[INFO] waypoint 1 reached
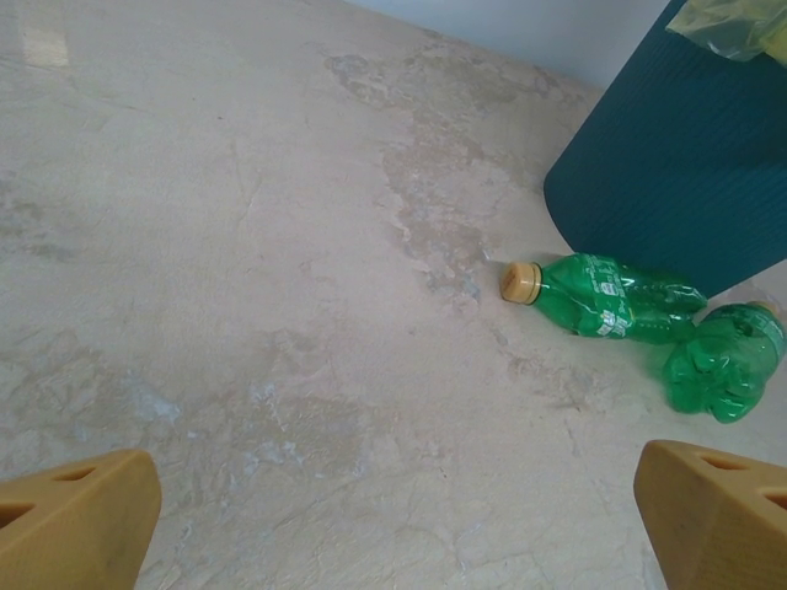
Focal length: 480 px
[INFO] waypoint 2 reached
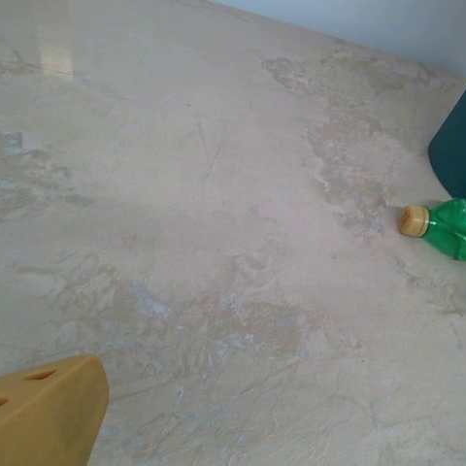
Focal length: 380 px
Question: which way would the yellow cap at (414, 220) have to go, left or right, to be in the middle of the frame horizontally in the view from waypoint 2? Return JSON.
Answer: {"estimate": "left"}

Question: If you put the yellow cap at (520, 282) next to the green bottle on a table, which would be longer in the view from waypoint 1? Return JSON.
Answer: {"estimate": "green bottle"}

